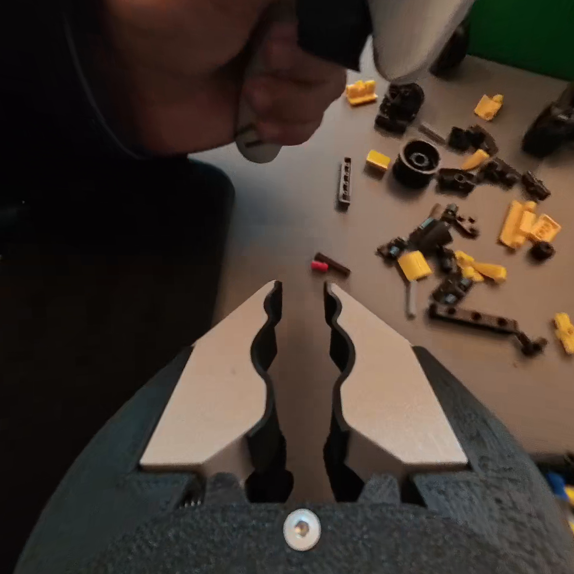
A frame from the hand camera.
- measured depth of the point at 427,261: 20.1 centimetres
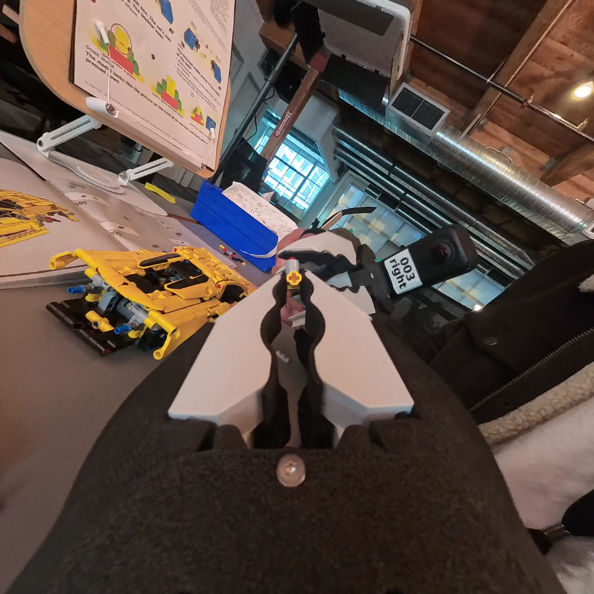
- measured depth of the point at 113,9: 32.0 centimetres
